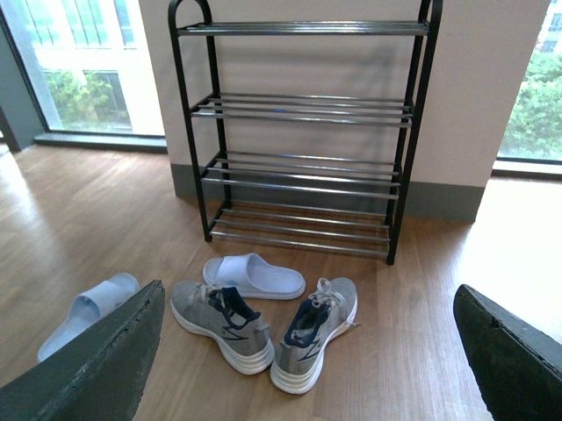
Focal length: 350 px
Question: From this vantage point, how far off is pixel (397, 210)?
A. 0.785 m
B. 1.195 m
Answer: A.

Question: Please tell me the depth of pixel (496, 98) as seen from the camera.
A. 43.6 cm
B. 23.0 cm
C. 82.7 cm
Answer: C.

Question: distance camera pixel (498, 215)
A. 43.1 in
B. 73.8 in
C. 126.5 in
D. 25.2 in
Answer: A.

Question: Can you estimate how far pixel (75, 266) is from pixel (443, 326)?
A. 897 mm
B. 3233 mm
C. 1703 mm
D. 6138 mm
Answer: A.

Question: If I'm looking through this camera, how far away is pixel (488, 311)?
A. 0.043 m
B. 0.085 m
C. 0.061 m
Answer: B.

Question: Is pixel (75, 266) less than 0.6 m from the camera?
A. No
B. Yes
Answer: A.

